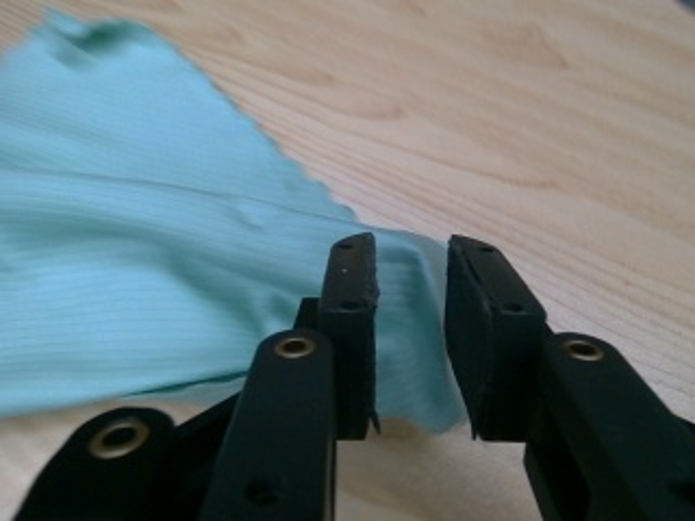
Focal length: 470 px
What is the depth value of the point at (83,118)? The depth is 7.5 in.
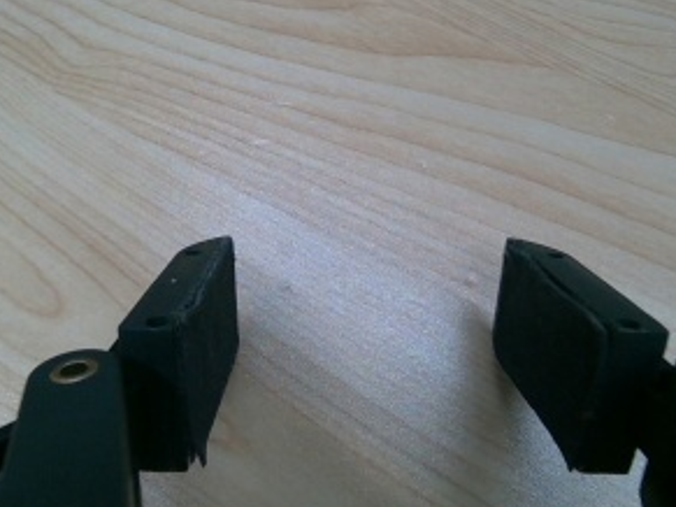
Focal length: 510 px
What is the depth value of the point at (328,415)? The depth is 3.9 in.
